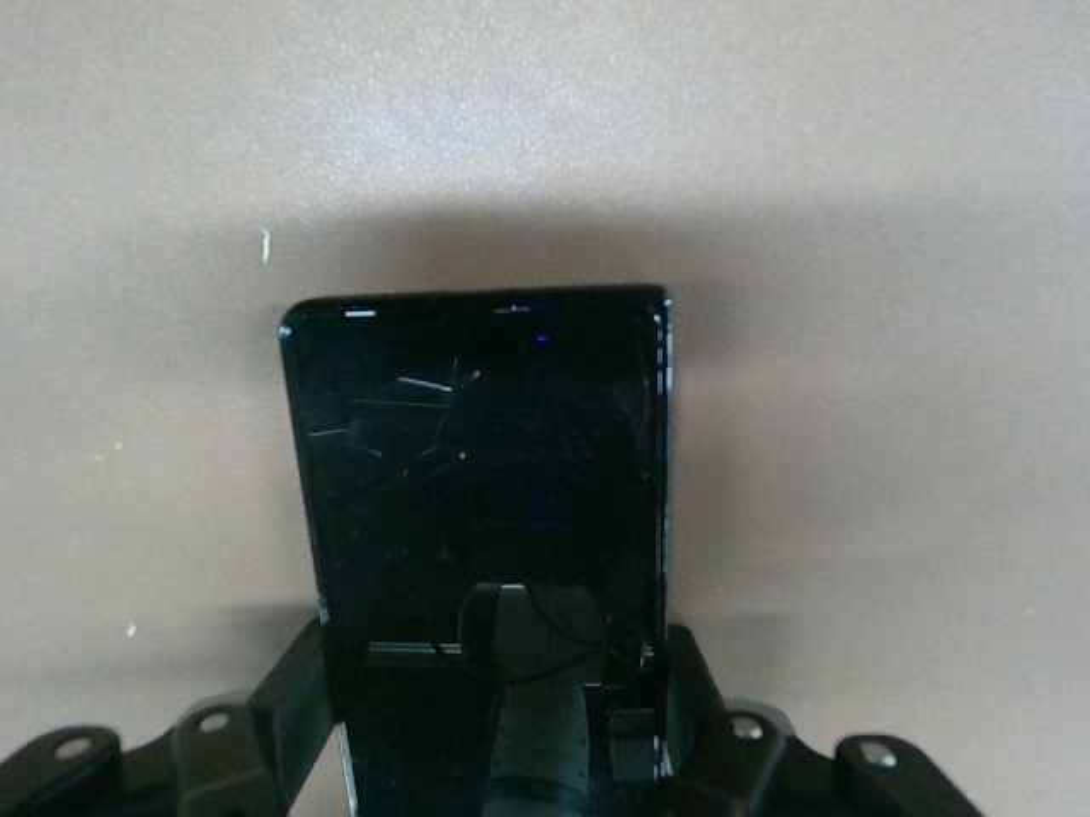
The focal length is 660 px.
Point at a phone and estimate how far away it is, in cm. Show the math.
Location: (482, 433)
Opposite edges: (313, 554), (666, 550)
Span in pixels = √((666 − 313)² + (554 − 550)²) = 353 px
Real span ≈ 6.7 cm
Depth = focal length × real span / span in pixels = 660 × 6.7 / 353 = 12.5 cm
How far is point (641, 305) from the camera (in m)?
0.11
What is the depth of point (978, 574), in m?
0.14
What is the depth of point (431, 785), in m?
0.14
